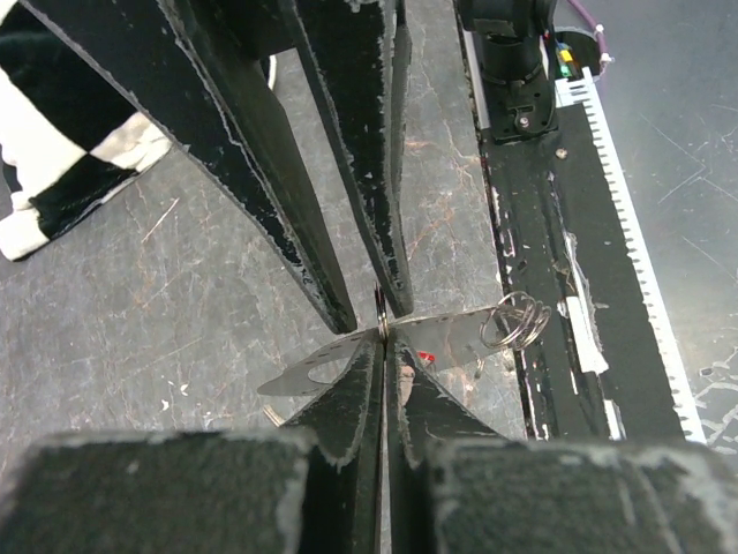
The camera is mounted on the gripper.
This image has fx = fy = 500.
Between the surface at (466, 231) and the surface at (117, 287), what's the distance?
~40.6 cm
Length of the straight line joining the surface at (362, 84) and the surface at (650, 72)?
~55.7 cm
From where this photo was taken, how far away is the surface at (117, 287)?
~59.1 cm
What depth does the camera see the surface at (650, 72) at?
~51.7 cm
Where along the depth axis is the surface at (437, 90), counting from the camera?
~58.7 cm
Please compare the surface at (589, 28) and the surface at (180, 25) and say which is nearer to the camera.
the surface at (180, 25)
